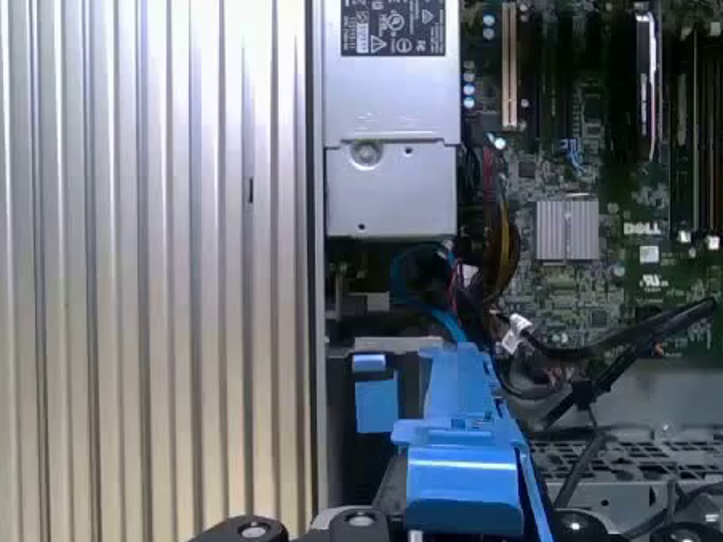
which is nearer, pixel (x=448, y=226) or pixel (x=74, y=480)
pixel (x=448, y=226)

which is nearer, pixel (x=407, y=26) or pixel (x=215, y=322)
pixel (x=407, y=26)

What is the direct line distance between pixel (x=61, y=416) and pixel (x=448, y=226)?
35.2 cm

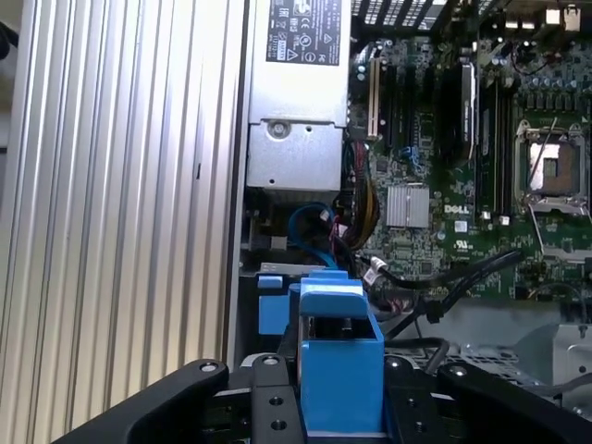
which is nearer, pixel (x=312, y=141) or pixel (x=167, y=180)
pixel (x=312, y=141)

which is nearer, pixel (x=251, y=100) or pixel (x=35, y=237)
pixel (x=251, y=100)

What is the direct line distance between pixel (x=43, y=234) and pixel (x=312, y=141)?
34.0 cm

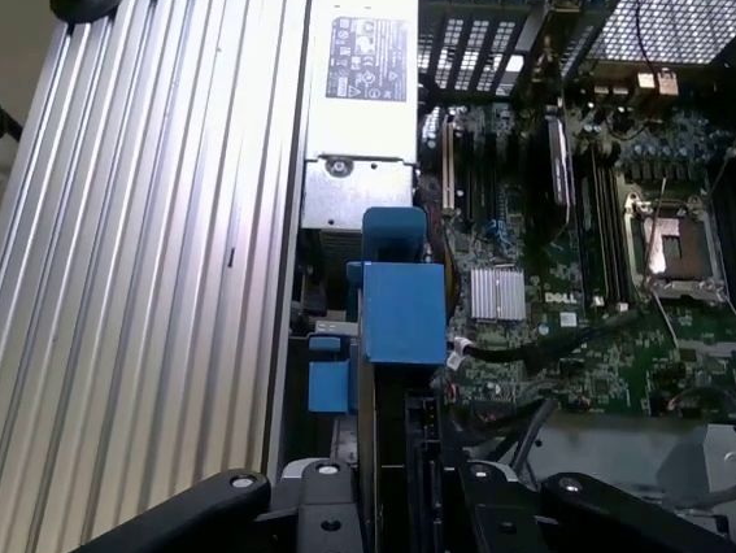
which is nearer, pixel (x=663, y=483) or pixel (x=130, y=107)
pixel (x=663, y=483)

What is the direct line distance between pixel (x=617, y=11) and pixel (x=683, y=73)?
11.1 cm

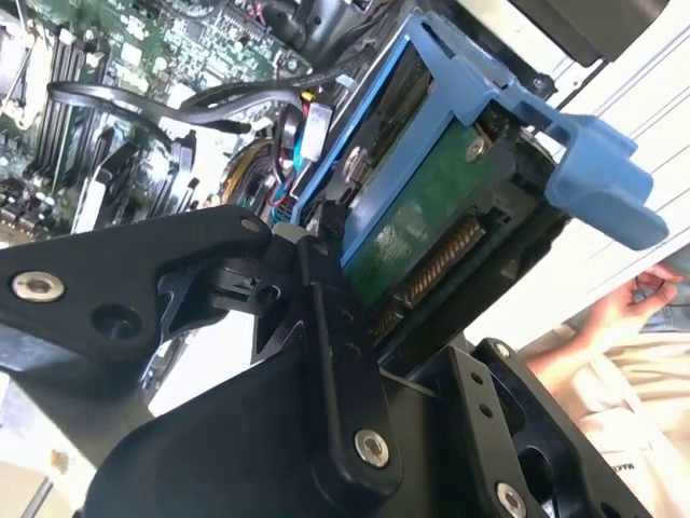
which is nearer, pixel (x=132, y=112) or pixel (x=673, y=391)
pixel (x=132, y=112)

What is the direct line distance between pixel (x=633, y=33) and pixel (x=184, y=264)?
18.0 cm

